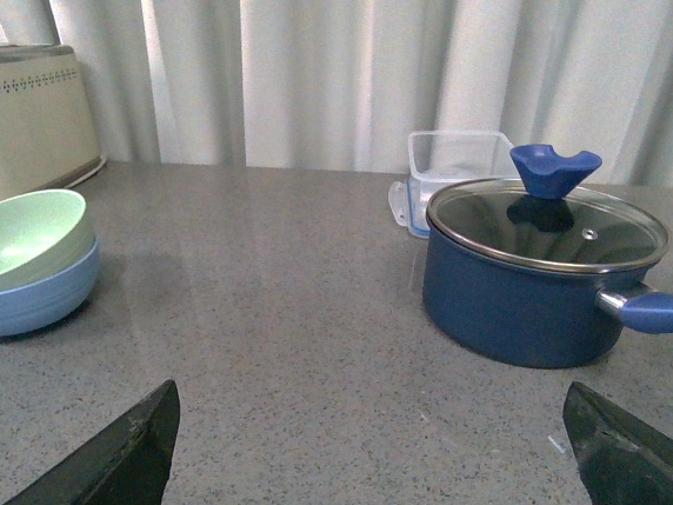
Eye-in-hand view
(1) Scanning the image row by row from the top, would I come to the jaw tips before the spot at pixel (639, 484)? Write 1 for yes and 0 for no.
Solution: 1
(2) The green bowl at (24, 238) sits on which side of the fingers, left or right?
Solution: left
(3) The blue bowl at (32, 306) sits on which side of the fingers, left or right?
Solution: left
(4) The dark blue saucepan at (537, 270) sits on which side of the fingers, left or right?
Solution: right
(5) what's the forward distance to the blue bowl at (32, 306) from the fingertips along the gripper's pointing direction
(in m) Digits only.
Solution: 0.218
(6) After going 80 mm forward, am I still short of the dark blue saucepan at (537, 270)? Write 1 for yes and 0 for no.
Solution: 1
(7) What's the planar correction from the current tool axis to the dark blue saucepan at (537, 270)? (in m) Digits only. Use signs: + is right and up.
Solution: (0.128, -0.070)
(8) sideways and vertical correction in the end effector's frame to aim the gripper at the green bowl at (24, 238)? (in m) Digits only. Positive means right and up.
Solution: (-0.291, -0.108)
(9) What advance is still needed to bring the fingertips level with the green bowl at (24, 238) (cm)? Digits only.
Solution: 32.4
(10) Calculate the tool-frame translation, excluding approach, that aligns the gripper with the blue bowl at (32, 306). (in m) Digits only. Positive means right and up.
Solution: (-0.228, -0.117)
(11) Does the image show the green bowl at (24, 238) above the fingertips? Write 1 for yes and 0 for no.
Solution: 1
